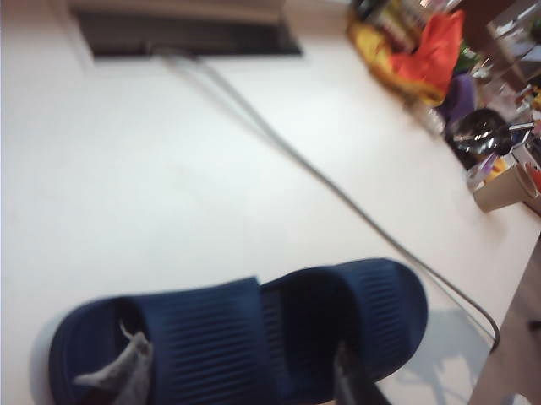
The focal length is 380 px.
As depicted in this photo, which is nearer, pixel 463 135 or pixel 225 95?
pixel 225 95

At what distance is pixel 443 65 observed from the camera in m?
0.774

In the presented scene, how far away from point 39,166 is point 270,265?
243mm

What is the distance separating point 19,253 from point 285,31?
0.561 meters

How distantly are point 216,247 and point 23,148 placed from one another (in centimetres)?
19.5

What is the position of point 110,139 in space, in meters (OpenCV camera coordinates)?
(-0.167, -0.064, 0.384)

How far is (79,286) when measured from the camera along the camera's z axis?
1.024 ft

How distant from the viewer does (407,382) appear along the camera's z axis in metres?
0.475

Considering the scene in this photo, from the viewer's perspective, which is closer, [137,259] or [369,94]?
[137,259]

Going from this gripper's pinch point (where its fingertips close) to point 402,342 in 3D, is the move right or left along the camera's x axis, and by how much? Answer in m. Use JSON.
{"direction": "right", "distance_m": 0.115}

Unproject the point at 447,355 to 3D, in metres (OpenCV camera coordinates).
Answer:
(0.239, 0.215, 0.543)

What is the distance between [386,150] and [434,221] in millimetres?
155

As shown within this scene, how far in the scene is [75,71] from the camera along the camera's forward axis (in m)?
0.393

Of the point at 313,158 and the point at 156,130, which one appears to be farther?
the point at 313,158

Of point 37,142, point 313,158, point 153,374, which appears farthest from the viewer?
point 313,158

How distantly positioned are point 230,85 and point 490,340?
0.568 m

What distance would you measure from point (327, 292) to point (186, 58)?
0.356m

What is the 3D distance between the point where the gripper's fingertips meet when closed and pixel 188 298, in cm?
21.8

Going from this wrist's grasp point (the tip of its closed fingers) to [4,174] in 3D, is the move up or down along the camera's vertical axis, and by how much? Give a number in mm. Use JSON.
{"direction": "up", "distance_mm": 62}

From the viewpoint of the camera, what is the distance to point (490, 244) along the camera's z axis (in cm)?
78.3

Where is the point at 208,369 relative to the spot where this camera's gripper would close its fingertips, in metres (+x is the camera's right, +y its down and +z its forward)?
(-0.041, 0.082, 0.183)

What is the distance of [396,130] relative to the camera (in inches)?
30.27

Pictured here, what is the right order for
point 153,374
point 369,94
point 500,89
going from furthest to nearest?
point 500,89
point 369,94
point 153,374

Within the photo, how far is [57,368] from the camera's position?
0.263 m

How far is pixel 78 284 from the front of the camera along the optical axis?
1.022ft

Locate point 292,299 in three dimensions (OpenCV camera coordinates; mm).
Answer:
(14, 87, 346)

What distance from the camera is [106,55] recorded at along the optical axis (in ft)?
1.394
